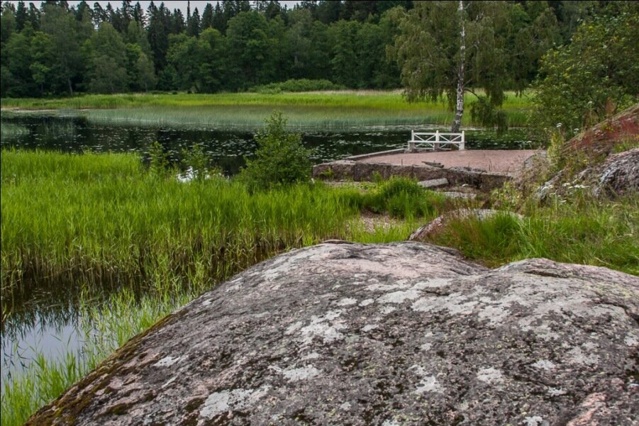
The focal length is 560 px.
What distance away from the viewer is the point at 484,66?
25281 millimetres

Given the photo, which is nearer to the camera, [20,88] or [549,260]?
[549,260]

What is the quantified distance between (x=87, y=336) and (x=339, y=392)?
477cm

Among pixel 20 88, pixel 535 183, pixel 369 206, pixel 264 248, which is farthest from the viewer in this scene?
pixel 20 88

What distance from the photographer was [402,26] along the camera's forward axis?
2548 cm

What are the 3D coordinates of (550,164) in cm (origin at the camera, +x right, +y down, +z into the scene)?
(306, -64, 746)

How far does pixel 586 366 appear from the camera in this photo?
139 centimetres

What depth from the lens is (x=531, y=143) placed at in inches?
623

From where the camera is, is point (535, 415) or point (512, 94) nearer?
point (535, 415)

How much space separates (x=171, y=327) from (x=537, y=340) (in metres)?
1.25

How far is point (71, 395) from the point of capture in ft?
5.67

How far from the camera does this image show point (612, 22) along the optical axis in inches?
645

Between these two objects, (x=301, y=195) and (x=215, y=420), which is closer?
(x=215, y=420)

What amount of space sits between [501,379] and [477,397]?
0.29 feet

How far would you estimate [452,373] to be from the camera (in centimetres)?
142

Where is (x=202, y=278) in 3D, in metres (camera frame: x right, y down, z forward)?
(-1.61, 0.91, 7.74)

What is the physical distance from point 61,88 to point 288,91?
2841 cm

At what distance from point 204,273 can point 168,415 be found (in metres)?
6.88

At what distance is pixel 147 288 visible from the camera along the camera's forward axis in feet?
25.5

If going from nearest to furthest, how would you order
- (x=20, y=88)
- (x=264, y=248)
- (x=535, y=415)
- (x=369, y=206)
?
(x=535, y=415)
(x=264, y=248)
(x=369, y=206)
(x=20, y=88)

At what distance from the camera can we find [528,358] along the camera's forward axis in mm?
1438

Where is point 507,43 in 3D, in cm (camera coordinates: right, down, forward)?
(928, -837, 2786)

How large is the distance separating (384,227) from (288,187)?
10.8 feet
